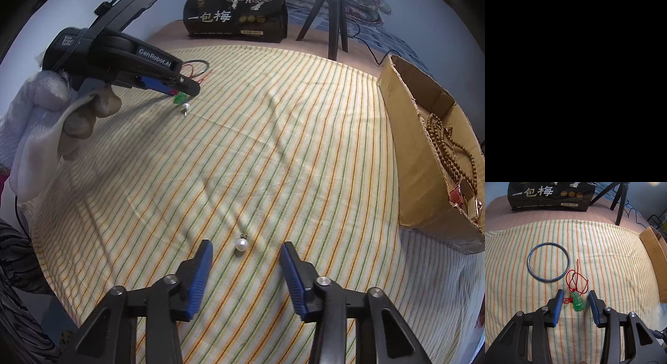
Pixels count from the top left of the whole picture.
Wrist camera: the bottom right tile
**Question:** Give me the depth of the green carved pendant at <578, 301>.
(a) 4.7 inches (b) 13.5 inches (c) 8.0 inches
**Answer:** (a) 4.7 inches

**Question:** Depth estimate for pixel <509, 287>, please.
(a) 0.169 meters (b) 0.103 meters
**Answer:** (b) 0.103 meters

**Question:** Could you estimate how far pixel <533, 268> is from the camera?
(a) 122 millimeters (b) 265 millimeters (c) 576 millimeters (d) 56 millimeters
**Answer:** (a) 122 millimeters

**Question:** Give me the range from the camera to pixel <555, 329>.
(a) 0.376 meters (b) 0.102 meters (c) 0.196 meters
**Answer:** (b) 0.102 meters

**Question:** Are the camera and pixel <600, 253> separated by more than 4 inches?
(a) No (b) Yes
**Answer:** (b) Yes

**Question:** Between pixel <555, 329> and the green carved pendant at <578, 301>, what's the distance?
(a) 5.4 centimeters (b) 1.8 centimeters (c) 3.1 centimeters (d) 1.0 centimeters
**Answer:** (a) 5.4 centimeters

